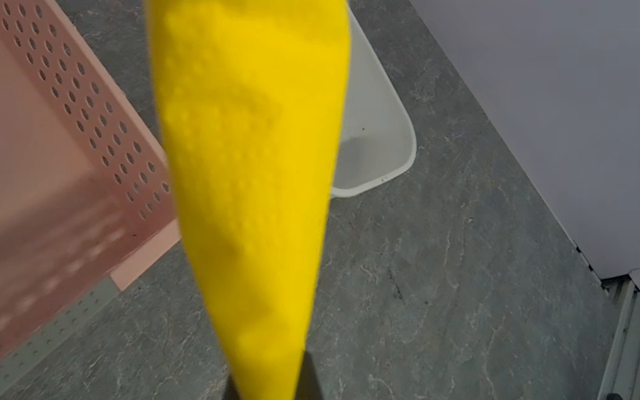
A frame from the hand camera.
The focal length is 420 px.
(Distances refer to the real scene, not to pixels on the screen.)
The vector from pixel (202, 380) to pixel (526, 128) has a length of 61.4cm.
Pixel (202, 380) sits 30.5cm from the camera.
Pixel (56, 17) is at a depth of 23.0cm.
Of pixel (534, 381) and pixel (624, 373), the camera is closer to pixel (534, 381).
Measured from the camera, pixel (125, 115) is 24.2cm away.
